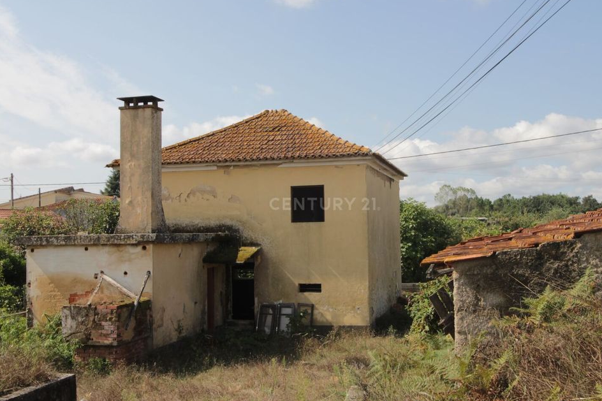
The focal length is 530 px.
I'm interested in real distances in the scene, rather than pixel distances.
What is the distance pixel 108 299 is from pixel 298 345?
4.19 meters

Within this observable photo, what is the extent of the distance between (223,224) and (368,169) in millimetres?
4336

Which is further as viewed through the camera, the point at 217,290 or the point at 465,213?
the point at 465,213

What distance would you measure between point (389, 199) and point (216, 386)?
1025cm

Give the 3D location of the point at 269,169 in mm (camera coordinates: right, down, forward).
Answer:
(-862, -858, 14777)

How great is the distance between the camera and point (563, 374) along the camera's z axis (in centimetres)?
396

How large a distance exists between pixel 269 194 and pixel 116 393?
7.36 meters

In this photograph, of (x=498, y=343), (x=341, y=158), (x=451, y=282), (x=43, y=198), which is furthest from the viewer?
(x=43, y=198)

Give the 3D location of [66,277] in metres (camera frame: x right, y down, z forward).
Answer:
(-5.06, 1.67, 11.79)

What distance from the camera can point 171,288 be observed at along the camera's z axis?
1195 cm

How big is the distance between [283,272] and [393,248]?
4.96m

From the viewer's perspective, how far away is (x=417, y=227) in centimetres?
2485

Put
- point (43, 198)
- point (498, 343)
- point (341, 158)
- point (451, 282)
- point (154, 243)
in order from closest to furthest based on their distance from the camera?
point (498, 343) → point (451, 282) → point (154, 243) → point (341, 158) → point (43, 198)

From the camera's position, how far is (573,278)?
233 inches

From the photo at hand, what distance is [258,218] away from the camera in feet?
48.6

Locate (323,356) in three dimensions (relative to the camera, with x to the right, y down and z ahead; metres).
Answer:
(0.47, 3.24, 11.03)

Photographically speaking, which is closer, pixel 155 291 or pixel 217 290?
pixel 155 291

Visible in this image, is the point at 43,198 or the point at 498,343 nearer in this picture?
the point at 498,343

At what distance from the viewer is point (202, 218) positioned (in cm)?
1525

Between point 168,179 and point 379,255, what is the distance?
6440 millimetres

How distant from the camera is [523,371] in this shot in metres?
4.11

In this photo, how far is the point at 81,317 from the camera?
10270mm

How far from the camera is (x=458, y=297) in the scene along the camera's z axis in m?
6.33
